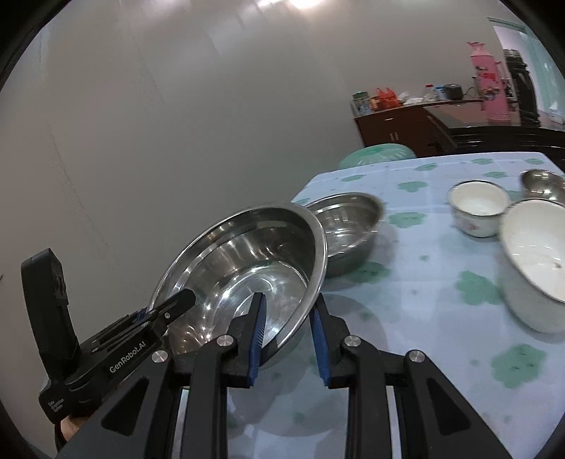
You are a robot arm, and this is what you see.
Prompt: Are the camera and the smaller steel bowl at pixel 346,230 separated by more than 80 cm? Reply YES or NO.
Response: NO.

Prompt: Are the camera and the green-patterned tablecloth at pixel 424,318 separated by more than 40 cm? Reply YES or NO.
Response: NO.

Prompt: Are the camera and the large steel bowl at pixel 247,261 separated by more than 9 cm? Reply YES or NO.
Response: YES.

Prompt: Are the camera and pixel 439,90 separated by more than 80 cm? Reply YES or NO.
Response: YES.

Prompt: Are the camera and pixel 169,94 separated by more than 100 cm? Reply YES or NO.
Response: NO.

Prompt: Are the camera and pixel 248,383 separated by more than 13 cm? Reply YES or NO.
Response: NO.

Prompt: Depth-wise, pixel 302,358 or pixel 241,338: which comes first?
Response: Pixel 241,338.

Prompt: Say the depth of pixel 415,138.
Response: About 200.8 cm.

